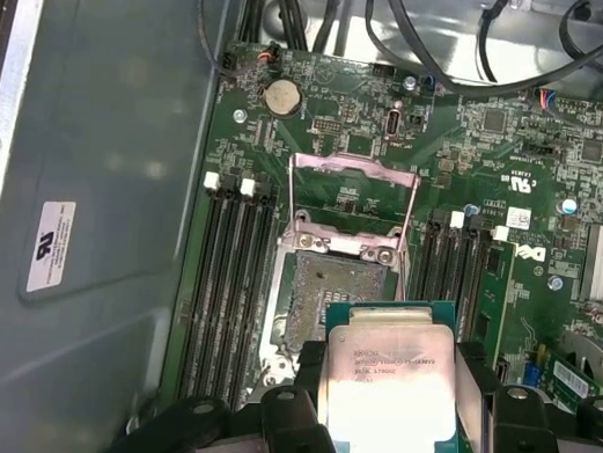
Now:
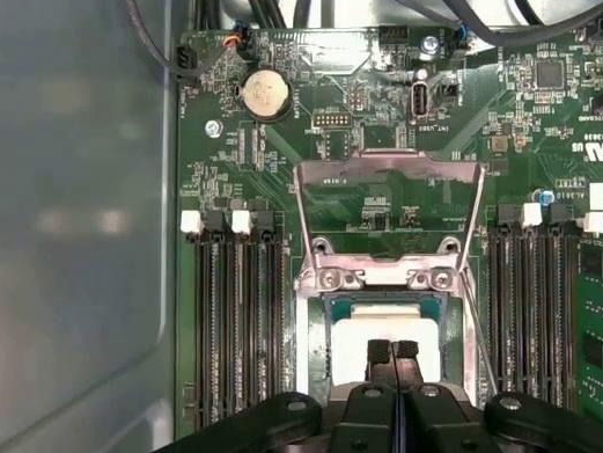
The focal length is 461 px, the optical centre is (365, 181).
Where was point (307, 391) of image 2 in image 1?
[272, 323]
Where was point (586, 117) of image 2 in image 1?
[515, 157]
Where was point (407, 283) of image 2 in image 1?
[360, 254]
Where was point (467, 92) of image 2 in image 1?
[430, 122]
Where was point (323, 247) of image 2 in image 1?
[303, 217]
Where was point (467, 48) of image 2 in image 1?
[434, 91]
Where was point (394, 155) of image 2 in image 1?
[358, 159]
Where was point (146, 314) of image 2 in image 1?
[167, 240]
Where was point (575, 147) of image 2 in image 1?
[503, 178]
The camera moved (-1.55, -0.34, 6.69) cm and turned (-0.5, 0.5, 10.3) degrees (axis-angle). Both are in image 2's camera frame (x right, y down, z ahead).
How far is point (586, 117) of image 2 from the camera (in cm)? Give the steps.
Match in image 1: (515, 157)
Lens distortion: small
With the camera's turn undone = (515, 157) rotated by (0.5, -0.5, -10.3) degrees = (504, 127)
Disparity in x = 504 − 586 = -82 px
Pixels from centre = 504 − 365 = 139 px
Depth = (focal length × move right − pixels from centre × move ahead) ÷ disparity = (461 × (-1.55) − 139 × 6.69) ÷ (-82) = (-714.55 − 929.91) ÷ (-82) = -1644.46 ÷ (-82) = 20.1 cm
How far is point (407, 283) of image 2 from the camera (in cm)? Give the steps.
Match in image 1: (360, 254)
Lens distortion: small
With the camera's turn undone = (360, 254) rotated by (0.5, -0.5, -10.3) degrees = (369, 250)
Disparity in x = 369 − 407 = -38 px
Pixels from centre = 369 − 365 = 4 px
Depth = (focal length × move right − pixels from centre × move ahead) ÷ disparity = (461 × (-1.55) − 4 × 6.69) ÷ (-38) = (-714.55 − 26.76) ÷ (-38) = -741.31 ÷ (-38) = 19.5 cm
